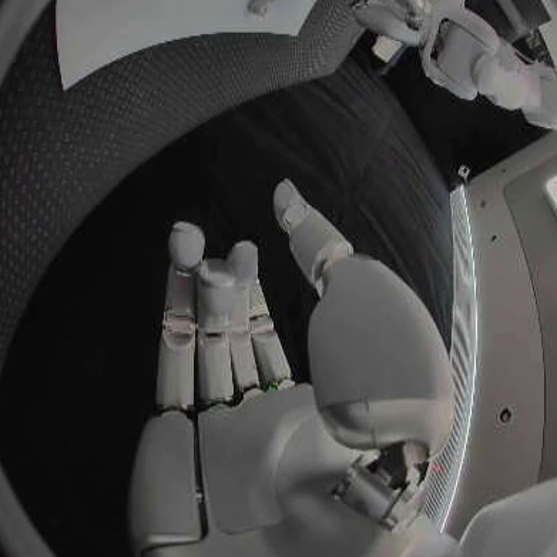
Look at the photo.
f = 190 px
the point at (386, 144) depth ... 5 feet.
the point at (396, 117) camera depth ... 6 feet.
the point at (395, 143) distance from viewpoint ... 5 feet.
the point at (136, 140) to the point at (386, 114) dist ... 7 feet.
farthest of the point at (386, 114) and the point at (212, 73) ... The point at (386, 114).
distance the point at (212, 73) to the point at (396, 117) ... 8 feet.
